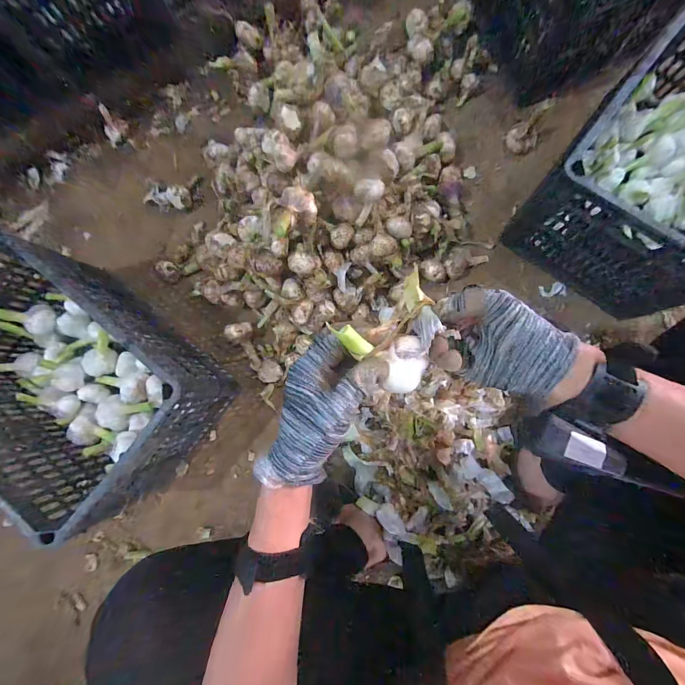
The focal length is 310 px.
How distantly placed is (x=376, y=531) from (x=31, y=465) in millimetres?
612

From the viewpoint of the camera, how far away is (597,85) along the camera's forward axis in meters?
0.61

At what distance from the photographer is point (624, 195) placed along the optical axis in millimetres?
586

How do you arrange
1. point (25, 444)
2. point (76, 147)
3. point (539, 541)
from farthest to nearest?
point (76, 147)
point (25, 444)
point (539, 541)

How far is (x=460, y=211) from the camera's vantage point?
2.116 ft

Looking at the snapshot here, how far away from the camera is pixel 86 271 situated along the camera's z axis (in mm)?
626

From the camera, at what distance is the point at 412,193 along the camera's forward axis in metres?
0.58

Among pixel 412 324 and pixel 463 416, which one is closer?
pixel 412 324

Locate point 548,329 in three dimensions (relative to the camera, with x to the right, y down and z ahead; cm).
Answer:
(16.0, -1.0, 24.2)

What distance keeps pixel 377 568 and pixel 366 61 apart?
96.0cm

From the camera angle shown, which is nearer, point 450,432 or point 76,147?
point 450,432

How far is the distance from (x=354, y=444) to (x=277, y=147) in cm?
57.5

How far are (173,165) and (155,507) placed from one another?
0.82 meters

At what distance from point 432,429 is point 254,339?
410mm

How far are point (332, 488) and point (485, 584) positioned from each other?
0.29 m

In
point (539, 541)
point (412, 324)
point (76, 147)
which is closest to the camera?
point (412, 324)

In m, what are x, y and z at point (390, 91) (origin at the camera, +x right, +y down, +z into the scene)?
(0.096, -0.509, 0.630)

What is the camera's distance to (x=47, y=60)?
0.61 m

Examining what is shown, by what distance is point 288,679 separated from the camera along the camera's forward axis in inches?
10.13

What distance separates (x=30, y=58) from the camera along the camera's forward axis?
595 millimetres

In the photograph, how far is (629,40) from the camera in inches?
21.76

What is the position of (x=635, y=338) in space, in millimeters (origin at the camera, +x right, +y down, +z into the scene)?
(522, -8, 555)

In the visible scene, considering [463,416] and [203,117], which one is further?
[203,117]
